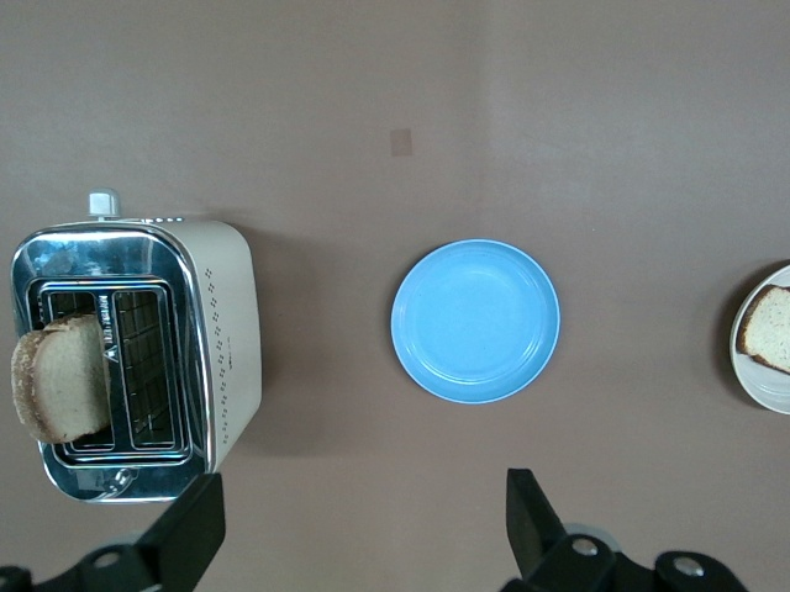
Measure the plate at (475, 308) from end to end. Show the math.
True span ≈ 19.9 cm
Edge pixels: (391, 321), (559, 321)
Apparent span = 559 - 391 = 168 px
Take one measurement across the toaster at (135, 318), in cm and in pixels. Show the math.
True span ≈ 24.6 cm
Edge pixels: (128, 220), (150, 499)
Apparent span = √((150 - 128)² + (499 - 220)²) = 280 px
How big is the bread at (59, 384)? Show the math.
True span ≈ 9.6 cm
Edge pixels: (51, 323), (68, 440)
Apparent span = √((68 - 51)² + (440 - 323)²) = 118 px
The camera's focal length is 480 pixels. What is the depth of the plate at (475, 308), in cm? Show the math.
Distance from the camera = focal length · true span / apparent span = 480 · 19.9 / 168 = 56.9 cm
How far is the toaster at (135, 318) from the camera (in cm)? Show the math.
Distance from the camera = focal length · true span / apparent span = 480 · 24.6 / 280 = 42.2 cm
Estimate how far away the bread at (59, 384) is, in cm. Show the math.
Distance from the camera = focal length · true span / apparent span = 480 · 9.6 / 118 = 39.1 cm
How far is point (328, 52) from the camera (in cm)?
52.3
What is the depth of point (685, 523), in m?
0.642
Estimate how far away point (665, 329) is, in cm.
59.0
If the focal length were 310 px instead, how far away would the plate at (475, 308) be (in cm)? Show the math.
Distance from the camera = focal length · true span / apparent span = 310 · 19.9 / 168 = 36.7 cm
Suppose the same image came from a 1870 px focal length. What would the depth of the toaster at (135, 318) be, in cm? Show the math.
Distance from the camera = focal length · true span / apparent span = 1870 · 24.6 / 280 = 164.3 cm
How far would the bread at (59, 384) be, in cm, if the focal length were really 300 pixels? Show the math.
Distance from the camera = focal length · true span / apparent span = 300 · 9.6 / 118 = 24.4 cm
